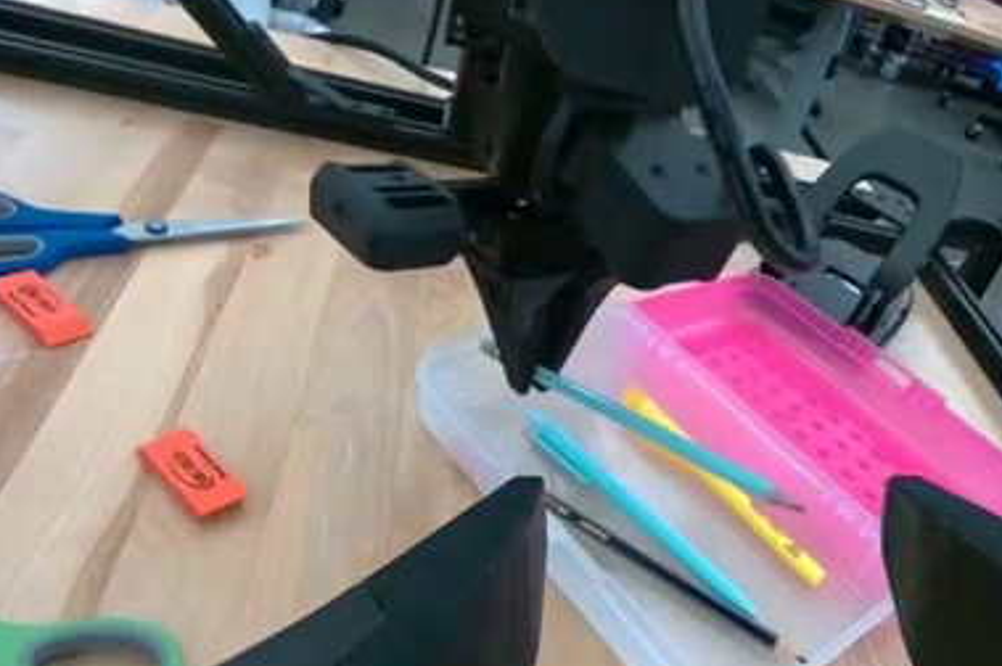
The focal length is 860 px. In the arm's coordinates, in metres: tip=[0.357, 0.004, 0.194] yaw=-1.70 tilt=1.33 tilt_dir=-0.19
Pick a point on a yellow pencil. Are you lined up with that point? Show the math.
Yellow pencil: pixel (728, 490)
Spot straight below the gripper: below the image
Gap right in the image ≈ 0.086 m
Gap up in the image ≈ 0.221 m
Image right, in the arm's axes = (cos(yaw), sin(yaw)) = (cos(-1.70), sin(-1.70)) = (-0.129, -0.992)
Image up, in the arm's axes = (-sin(yaw), cos(yaw)) = (0.992, -0.129)
Move = gap right · image right + gap up · image up = 0.086 · (-0.129, -0.992) + 0.221 · (0.992, -0.129) = (0.208, -0.114) m
New position = tip + move = (0.357, 0.004) + (0.208, -0.114) = (0.565, -0.110) m
Distance to move = √(0.208² + (-0.114)²) = 0.237 m
Lined up (within 0.02 m)? 0.237 ≥ 0.02, so no
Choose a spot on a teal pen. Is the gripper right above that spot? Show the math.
Teal pen: pixel (553, 437)
Spot straight below the gripper: below the image
Gap right in the image ≈ 0.001 m
Gap up in the image ≈ 0.235 m
Image right, in the arm's axes = (cos(yaw), sin(yaw)) = (cos(-1.70), sin(-1.70)) = (-0.129, -0.992)
Image up, in the arm's axes = (-sin(yaw), cos(yaw)) = (0.992, -0.129)
Move = gap right · image right + gap up · image up = 0.001 · (-0.129, -0.992) + 0.235 · (0.992, -0.129) = (0.233, -0.031) m
New position = tip + move = (0.357, 0.004) + (0.233, -0.031) = (0.590, -0.027) m
Distance to move = √(0.233² + (-0.031)²) = 0.235 m
Lined up (within 0.02 m)? 0.235 ≥ 0.02, so no
